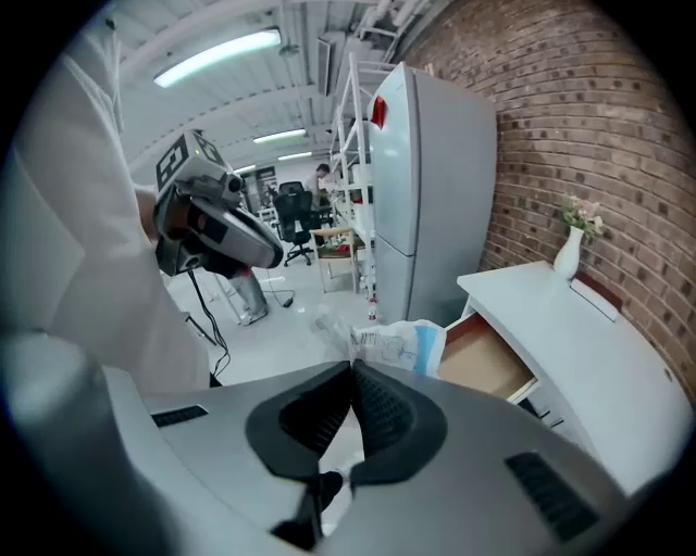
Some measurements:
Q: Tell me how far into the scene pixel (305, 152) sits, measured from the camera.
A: Its depth is about 4971 mm.
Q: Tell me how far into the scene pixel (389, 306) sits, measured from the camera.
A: Its depth is about 1306 mm.
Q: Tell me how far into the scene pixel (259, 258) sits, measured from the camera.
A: Its depth is about 163 mm.
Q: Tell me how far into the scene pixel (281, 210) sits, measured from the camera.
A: Its depth is about 2270 mm.
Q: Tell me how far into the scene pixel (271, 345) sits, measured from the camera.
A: Its depth is about 1344 mm.
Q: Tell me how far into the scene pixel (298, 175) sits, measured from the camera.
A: Its depth is about 5313 mm.
